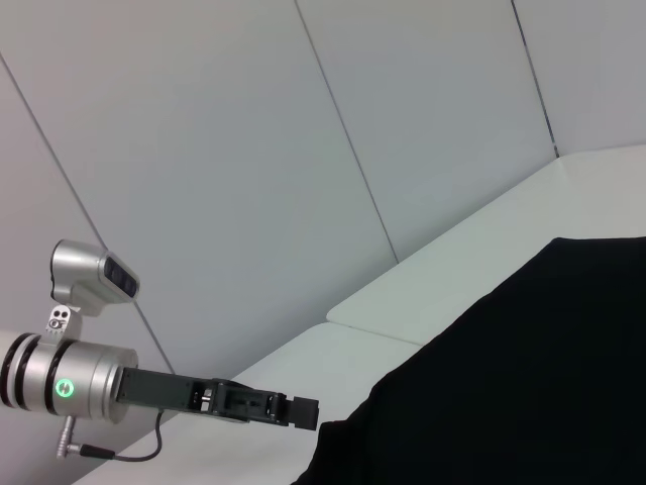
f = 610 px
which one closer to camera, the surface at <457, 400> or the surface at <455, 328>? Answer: The surface at <457, 400>.
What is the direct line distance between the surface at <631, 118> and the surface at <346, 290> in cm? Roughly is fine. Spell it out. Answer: Fifty-four centimetres.
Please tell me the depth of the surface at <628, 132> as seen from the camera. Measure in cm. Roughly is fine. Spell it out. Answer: One hundred one centimetres.
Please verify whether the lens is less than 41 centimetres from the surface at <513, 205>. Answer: No.
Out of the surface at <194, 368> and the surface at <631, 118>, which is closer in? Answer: The surface at <194, 368>.
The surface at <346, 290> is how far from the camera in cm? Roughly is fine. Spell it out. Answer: Ninety-six centimetres.
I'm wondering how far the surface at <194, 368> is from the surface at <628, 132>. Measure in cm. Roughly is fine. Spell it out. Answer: Seventy-eight centimetres.
